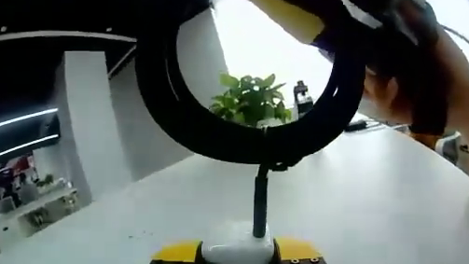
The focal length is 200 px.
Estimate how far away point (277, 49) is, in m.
2.019
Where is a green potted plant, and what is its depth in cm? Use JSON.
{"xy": [252, 102], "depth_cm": 79.7}
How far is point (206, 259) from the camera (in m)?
0.089
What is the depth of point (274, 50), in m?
2.036
